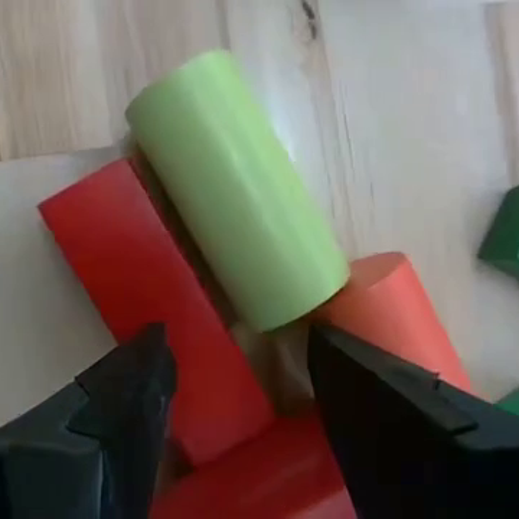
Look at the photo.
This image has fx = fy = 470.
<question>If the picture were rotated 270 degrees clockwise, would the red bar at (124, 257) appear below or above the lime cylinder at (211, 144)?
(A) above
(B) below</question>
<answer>B</answer>
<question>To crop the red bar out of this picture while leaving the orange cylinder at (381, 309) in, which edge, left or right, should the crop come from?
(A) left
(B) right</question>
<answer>A</answer>
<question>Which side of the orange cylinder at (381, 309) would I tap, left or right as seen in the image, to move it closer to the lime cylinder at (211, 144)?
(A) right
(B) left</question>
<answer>A</answer>
